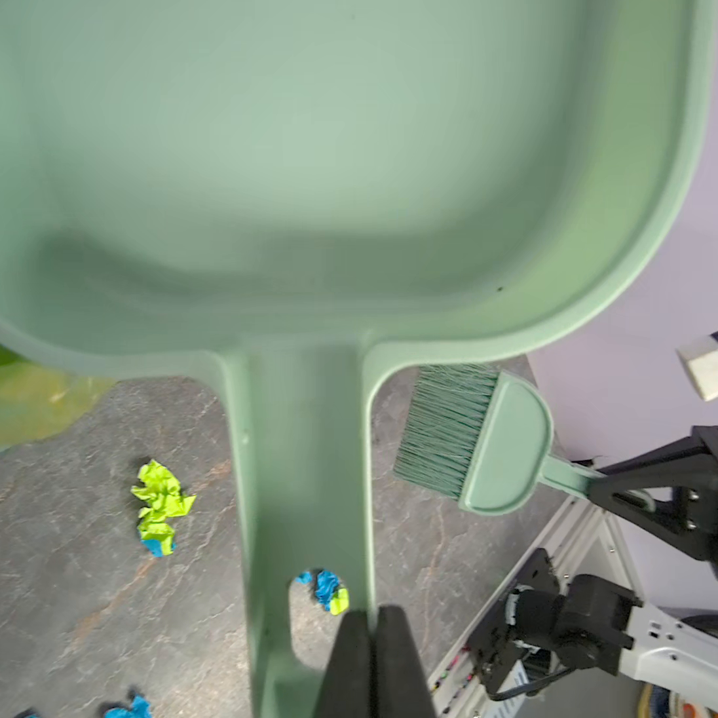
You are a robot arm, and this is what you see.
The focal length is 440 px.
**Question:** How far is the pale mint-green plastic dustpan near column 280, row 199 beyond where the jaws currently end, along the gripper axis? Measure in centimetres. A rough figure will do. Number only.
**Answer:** 4

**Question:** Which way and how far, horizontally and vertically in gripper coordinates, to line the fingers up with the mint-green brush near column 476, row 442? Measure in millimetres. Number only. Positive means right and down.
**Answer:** [95, 111]

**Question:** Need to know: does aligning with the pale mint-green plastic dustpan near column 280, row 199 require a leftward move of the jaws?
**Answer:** Yes

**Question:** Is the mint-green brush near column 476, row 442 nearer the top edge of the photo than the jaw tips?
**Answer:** Yes

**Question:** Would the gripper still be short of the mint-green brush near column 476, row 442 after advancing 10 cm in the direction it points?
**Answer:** Yes

